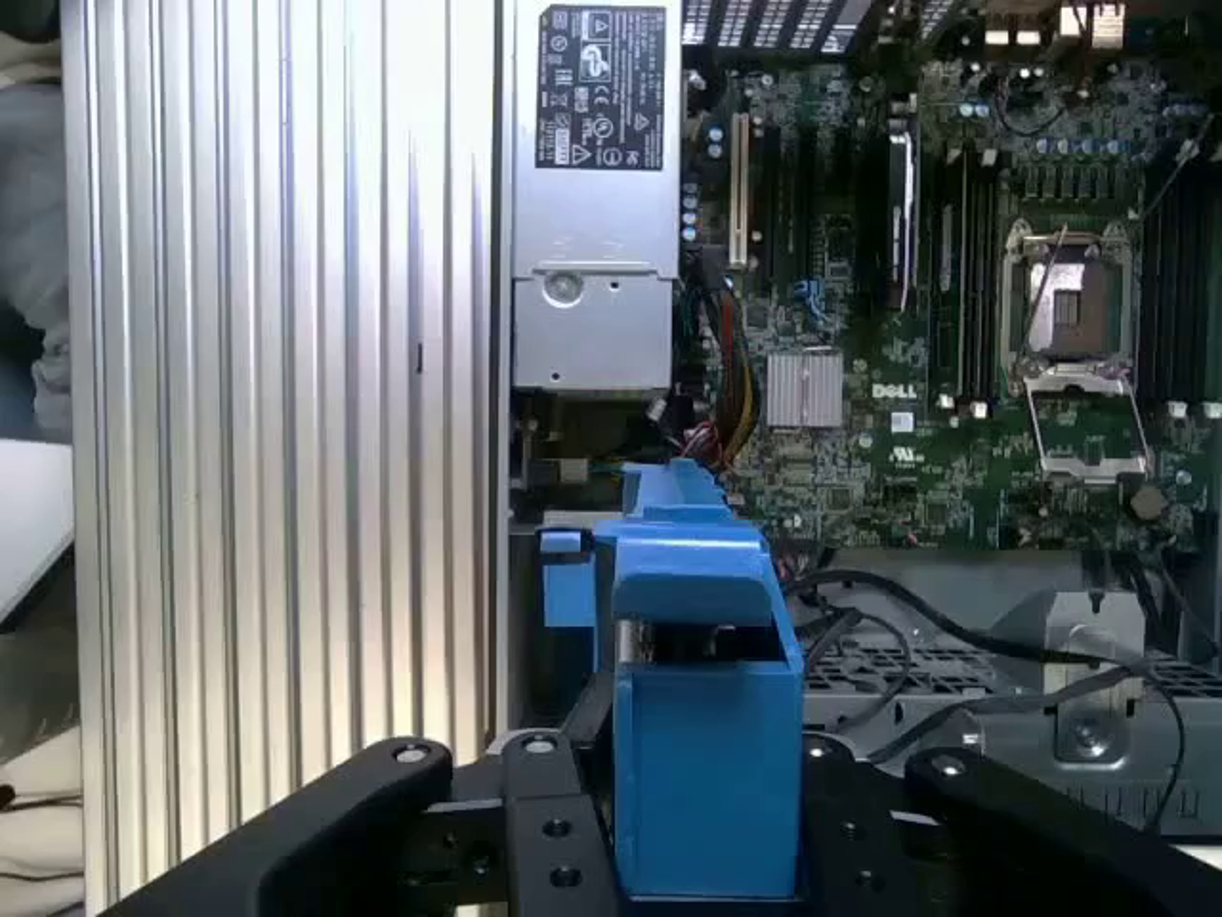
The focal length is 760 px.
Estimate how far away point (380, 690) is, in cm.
47.2
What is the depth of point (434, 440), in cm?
47.0
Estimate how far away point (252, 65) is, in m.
0.46
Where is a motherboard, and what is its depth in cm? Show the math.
Position in the image: (909, 430)
Opposite edges: (951, 63), (951, 545)
Apparent size = 545 - 63 = 482 px
Real size ≈ 27.8 cm
Depth = focal length · real size / apparent size = 760 · 27.8 / 482 = 43.8 cm
